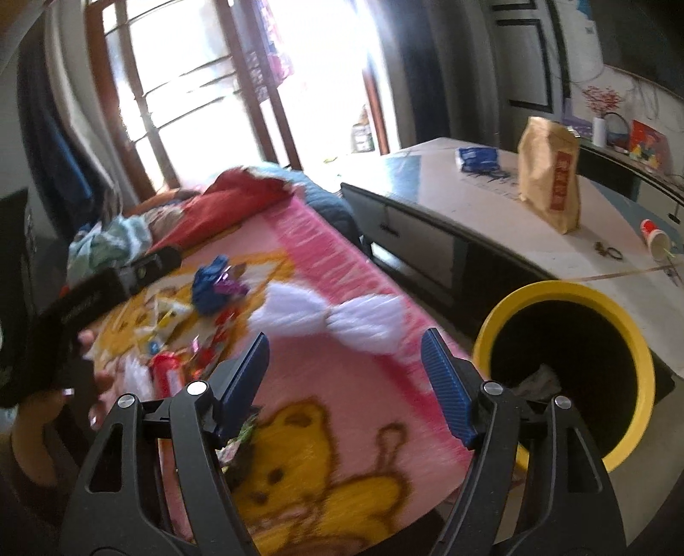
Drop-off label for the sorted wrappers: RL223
- Compute the depth of the low white table at (492, 214) in camera coordinates. Tell me briefly.
- 582 mm.
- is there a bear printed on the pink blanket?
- Yes, a yellow one
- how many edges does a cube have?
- A cube has 12 edges.
- How far does the spot at pixel (147, 351) sit from the white wrapper at (334, 319)? Tell me briefly.
- Best guess: 245 mm.
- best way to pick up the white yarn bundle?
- Close the jaws gently around its tied middle and lift slowly so no strands snag.
- Would you say the white wrapper at (334, 319) is behind the blue packet at (477, 159), depth-wise, from the camera's view? (Y/N)
- N.
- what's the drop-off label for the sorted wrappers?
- The sorted wrappers go to RL223.
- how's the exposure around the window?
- Blown out, very bright
